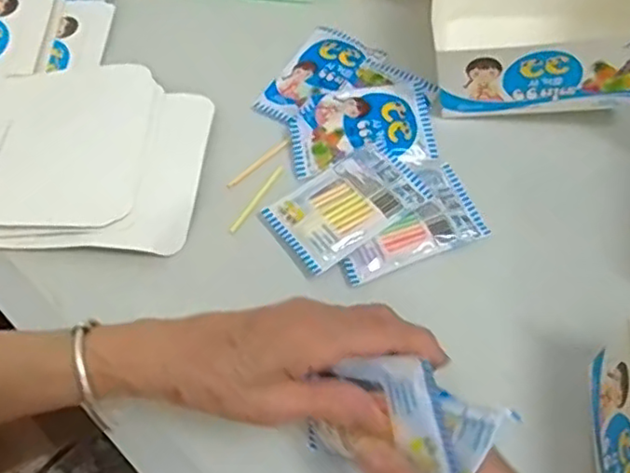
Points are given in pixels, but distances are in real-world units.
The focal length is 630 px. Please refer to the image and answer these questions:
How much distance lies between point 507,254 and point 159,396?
26.5cm

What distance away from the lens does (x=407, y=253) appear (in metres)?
0.426

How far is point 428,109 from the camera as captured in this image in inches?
19.07

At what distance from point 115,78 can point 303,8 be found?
0.173 m

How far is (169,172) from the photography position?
1.495ft

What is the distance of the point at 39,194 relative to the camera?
1.464 ft

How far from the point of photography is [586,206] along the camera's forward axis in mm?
455

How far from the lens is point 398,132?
1.539 ft

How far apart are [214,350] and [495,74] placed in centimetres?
27.7

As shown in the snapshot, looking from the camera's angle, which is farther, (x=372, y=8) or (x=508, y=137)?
(x=372, y=8)

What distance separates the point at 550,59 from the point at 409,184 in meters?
0.124

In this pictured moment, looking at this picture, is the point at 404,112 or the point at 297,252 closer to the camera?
the point at 297,252

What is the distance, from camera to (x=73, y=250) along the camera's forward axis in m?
0.435

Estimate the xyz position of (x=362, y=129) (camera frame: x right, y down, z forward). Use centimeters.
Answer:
(3.5, -7.9, 46.9)

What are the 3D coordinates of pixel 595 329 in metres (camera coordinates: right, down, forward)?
(0.182, 0.060, 0.413)

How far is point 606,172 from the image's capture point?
461 mm

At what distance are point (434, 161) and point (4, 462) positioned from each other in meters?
0.658

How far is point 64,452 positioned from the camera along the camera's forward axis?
3.317ft

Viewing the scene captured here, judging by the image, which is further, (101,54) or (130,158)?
(101,54)

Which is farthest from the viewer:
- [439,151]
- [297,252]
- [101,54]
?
[101,54]

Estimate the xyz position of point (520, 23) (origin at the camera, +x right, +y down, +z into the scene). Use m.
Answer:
(0.169, -0.175, 0.523)

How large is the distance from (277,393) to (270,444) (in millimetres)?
79

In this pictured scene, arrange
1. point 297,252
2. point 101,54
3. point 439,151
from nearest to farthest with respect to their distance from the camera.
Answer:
point 297,252 < point 439,151 < point 101,54
